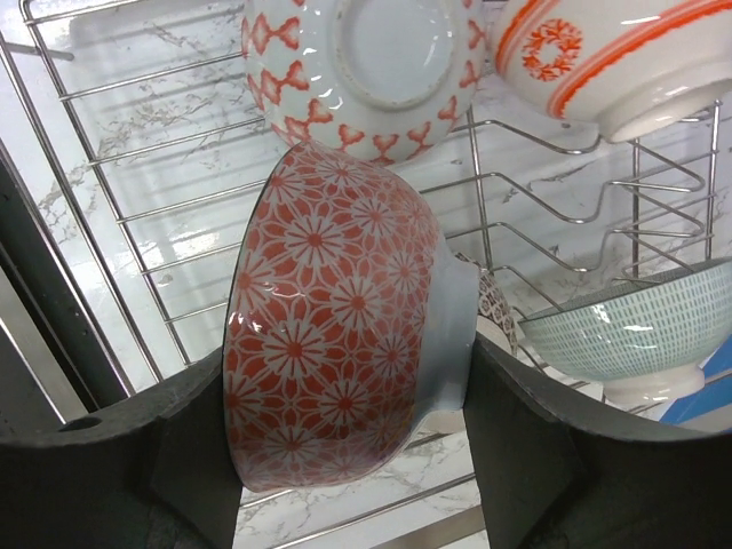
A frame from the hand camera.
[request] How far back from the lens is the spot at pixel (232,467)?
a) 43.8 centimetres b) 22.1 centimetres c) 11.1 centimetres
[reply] c
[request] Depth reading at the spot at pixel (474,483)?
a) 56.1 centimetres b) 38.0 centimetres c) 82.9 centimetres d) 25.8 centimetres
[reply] b
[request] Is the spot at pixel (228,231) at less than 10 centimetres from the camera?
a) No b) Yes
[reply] a
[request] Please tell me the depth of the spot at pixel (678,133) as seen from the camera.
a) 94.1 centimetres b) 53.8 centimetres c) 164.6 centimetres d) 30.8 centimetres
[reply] d
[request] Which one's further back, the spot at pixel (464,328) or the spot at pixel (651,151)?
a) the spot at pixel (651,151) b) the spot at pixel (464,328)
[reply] a
